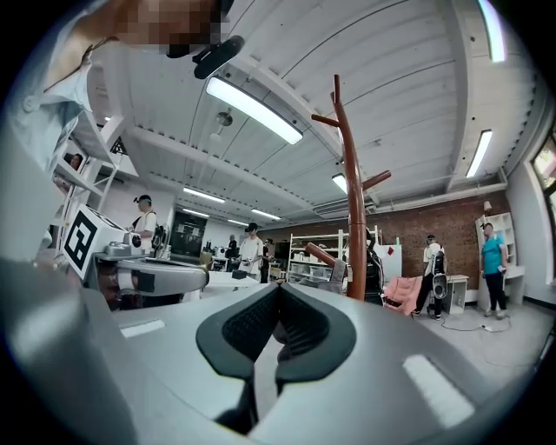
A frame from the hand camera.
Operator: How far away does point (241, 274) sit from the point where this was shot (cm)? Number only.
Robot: 174.2
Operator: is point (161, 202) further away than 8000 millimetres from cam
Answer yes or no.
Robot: no
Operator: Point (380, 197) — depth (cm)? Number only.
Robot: 302.6
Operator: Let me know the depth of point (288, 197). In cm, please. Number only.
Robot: 368.4
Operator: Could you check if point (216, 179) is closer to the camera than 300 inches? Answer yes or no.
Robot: yes
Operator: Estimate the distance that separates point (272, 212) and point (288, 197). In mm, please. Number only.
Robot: 1091
